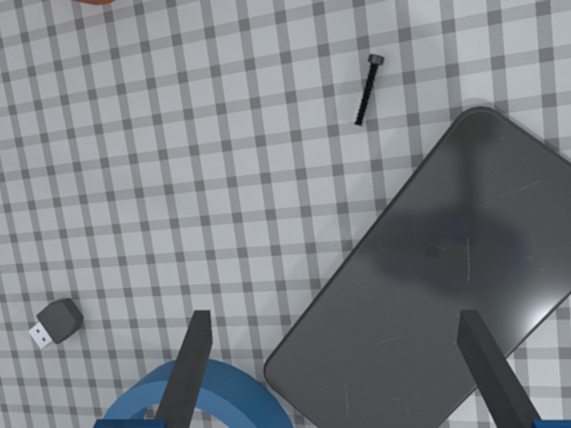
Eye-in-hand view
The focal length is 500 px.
**Question:** Which object has the greater depth, the bolt located at (x=368, y=86) or the plug located at (x=56, y=323)?
**Answer:** plug

**Question:** Of the phone located at (x=441, y=260) and the spot at pixel (x=257, y=195), which sits deeper in the scene?
**Answer:** spot at pixel (x=257, y=195)

**Question:** Please give distance of the bolt located at (x=368, y=86) from the plug located at (x=56, y=323). Use millimetres.
**Answer:** 191

**Question:** What's the as-the-crow-flies distance from the spot at pixel (x=194, y=102) to the spot at pixel (x=257, y=195), in millimetres?
**Answer:** 50

**Question:** The spot at pixel (x=70, y=404) vs the spot at pixel (x=194, y=102): is the first one farther from the camera? True or false?
**Answer:** true

